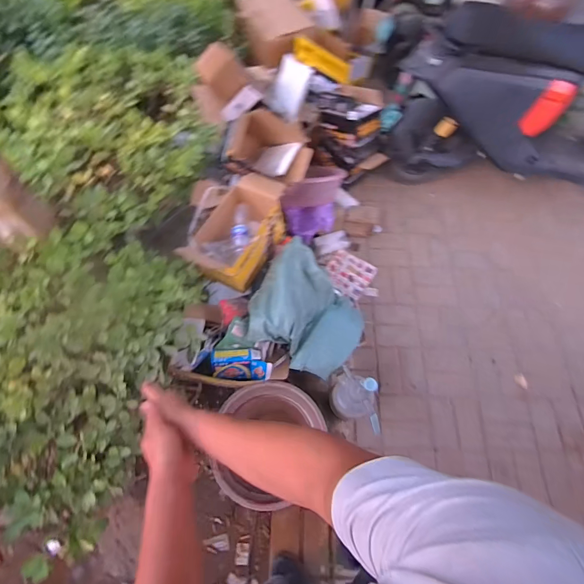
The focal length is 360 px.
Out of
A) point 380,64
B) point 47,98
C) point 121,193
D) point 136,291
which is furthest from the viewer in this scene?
point 380,64

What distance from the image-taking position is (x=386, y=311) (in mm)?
1566

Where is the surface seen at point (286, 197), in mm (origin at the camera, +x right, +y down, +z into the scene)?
(-25, -430, 1621)

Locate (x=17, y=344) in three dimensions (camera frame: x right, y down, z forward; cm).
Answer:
(-78.8, 15.0, 102.1)

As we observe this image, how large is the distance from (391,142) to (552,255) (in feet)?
3.012

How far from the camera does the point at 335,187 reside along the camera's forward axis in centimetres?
160.5

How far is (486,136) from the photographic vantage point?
1.570m

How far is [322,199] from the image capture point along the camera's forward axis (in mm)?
1616

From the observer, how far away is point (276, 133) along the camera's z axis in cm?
139.7

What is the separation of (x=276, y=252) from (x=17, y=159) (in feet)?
3.185

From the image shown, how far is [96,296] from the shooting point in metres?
1.082

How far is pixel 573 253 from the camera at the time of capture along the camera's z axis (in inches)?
66.02

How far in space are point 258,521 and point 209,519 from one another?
17.5 cm

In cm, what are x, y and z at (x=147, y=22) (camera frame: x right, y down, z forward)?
(-67.9, -126.8, 167.2)

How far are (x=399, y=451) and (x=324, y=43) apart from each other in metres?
1.839

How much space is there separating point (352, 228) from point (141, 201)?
93.9cm

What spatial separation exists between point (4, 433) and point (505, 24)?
7.288 ft

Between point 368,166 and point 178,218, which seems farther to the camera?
point 368,166

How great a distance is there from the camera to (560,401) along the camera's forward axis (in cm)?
138.3

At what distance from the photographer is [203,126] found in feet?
4.886

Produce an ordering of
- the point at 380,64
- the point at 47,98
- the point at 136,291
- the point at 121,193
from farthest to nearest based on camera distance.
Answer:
the point at 380,64 → the point at 47,98 → the point at 121,193 → the point at 136,291

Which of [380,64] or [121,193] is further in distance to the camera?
[380,64]

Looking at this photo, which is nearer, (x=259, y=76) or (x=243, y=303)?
(x=243, y=303)
